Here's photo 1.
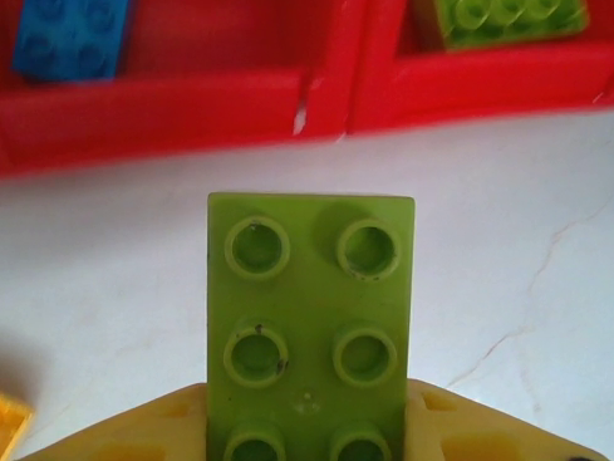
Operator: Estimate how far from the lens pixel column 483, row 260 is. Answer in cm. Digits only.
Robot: 21.4
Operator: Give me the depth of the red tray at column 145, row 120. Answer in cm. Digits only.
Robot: 14.6
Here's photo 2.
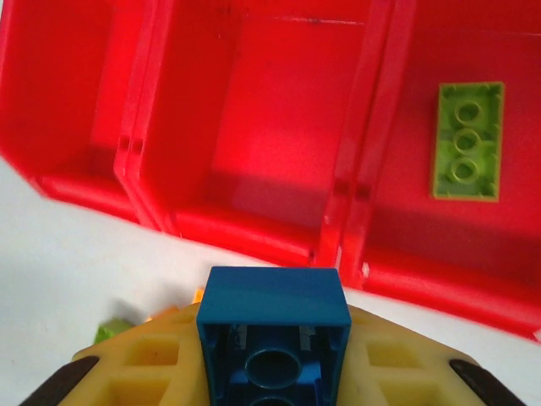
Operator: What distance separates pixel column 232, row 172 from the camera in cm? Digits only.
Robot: 24.3
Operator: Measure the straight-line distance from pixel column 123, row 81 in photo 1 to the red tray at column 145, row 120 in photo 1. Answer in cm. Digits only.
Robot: 1.3
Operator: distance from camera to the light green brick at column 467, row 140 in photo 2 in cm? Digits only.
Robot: 18.3
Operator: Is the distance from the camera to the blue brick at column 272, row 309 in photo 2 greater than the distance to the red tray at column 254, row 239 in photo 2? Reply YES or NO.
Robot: NO
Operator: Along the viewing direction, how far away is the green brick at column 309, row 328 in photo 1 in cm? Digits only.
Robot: 7.5
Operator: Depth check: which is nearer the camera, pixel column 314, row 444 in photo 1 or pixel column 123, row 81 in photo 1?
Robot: pixel column 314, row 444 in photo 1
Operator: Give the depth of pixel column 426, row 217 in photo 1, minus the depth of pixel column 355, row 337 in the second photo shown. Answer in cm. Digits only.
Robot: 13.7
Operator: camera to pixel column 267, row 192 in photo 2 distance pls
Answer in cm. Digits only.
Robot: 23.8
